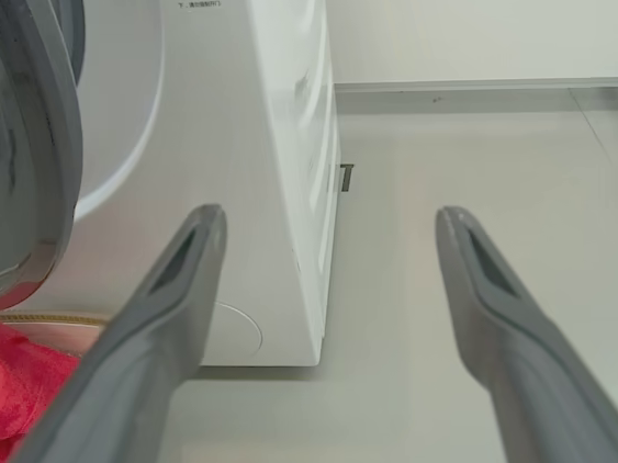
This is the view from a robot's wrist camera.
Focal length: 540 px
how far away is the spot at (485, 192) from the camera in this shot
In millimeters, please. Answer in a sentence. The camera sees the spot at (485, 192) at a depth of 848 mm.
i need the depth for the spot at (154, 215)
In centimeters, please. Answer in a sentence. In this image, the depth of the spot at (154, 215) is roughly 46.1 cm.
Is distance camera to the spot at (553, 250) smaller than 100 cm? yes
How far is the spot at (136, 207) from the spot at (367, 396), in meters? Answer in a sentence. The spot at (367, 396) lies at a distance from the spot at (136, 207) of about 0.318 m.
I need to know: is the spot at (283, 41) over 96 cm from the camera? no
